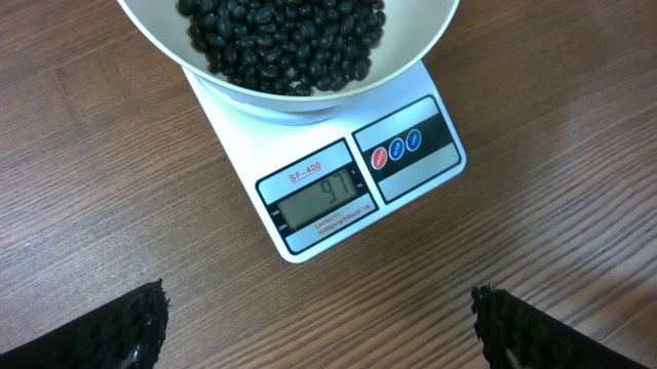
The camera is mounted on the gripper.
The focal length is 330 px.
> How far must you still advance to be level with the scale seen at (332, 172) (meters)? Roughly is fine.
0.13 meters
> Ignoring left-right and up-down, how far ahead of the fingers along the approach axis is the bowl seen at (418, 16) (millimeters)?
134 millimeters
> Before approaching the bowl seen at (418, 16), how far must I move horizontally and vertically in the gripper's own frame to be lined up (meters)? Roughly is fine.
0.05 meters to the right; 0.08 meters up
